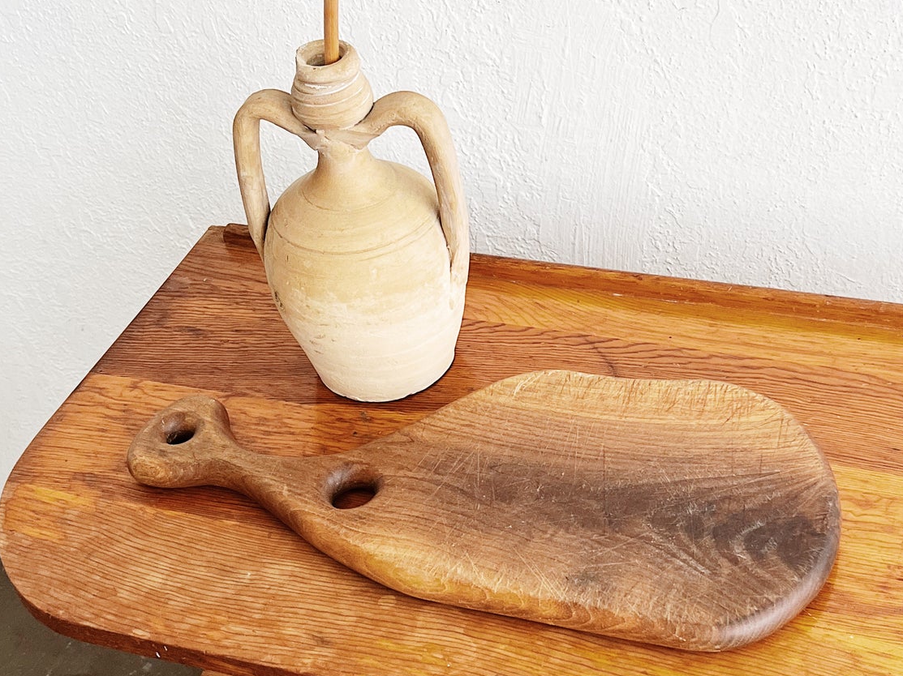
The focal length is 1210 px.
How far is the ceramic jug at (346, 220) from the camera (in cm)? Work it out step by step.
Opposite edges: (314, 41), (393, 401)
True size ≈ 28.2 cm
Size in pixels = √((393 − 314)² + (401 − 41)²) = 369 px
Distance from the camera = focal length × true size / size in pixels = 1210 × 28.2 / 369 = 92.5 cm
